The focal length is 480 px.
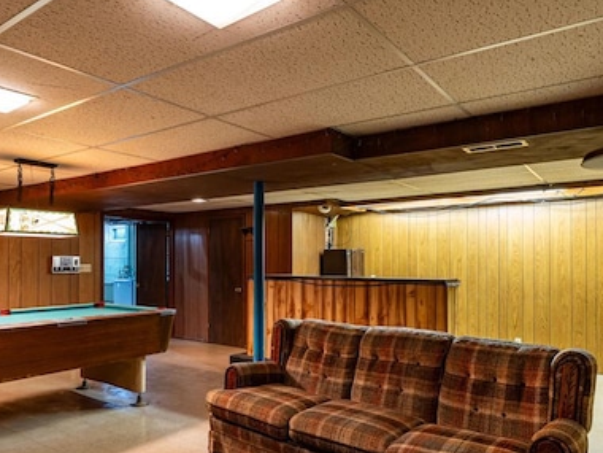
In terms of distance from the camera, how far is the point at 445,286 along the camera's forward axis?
4904 mm

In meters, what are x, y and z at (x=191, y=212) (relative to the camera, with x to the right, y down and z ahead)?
(-1.95, -0.24, 8.27)

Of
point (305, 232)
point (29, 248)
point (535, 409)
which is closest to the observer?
point (535, 409)

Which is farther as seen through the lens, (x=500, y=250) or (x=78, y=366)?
(x=500, y=250)

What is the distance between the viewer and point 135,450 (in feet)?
10.9

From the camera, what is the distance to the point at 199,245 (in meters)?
8.32

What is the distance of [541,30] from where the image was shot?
6.45 feet

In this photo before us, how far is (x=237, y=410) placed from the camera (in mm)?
2945

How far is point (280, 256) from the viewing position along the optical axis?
24.3 ft

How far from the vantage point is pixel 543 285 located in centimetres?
638

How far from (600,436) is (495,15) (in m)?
3.57

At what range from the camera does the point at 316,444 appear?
101 inches

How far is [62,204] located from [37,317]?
2026 millimetres

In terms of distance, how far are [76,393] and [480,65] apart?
4702 millimetres

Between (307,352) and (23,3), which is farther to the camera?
(307,352)

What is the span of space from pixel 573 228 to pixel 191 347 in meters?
5.72

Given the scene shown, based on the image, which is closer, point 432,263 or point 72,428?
point 72,428

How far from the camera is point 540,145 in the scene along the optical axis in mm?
3137

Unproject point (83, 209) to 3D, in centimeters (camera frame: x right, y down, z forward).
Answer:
(-305, -24, 651)

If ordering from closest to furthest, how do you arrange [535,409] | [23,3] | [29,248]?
[23,3]
[535,409]
[29,248]

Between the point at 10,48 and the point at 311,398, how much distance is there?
2522mm

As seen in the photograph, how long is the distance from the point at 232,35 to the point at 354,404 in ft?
7.24

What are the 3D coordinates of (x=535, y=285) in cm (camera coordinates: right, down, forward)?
(308, 79, 644)
